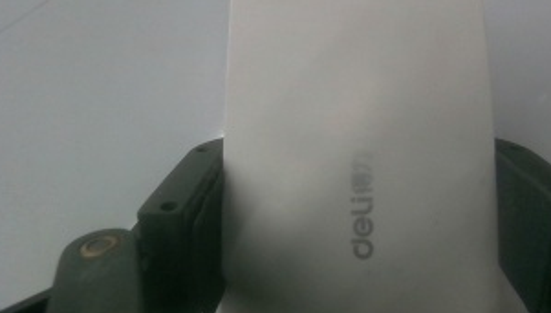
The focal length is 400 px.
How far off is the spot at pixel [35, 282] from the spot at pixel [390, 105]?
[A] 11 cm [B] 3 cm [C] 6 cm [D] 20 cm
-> A
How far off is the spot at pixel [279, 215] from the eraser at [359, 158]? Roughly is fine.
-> 2 cm
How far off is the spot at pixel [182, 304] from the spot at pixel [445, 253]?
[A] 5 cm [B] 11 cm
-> A
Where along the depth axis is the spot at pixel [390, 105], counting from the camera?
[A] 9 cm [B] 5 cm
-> A
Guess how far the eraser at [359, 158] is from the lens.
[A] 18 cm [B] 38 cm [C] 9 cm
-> C
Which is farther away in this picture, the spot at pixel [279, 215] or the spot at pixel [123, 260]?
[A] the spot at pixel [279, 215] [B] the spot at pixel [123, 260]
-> A
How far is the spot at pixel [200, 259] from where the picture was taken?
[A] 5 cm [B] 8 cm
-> B
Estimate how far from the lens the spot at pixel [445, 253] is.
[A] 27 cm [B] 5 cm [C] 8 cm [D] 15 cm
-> C
